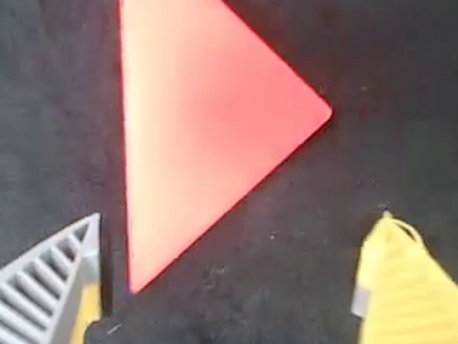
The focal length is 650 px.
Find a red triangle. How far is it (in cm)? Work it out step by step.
Location: (199, 102)
Edge pixels: (123, 98), (313, 91)
Apparent span = √((313 - 123)² + (98 - 91)²) = 190 px
Actual span ≈ 4.6 cm
Distance from the camera = focal length × actual span / apparent span = 650 × 4.6 / 190 = 15.7 cm
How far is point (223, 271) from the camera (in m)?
0.17
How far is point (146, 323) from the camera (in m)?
0.18
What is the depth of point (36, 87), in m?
0.16
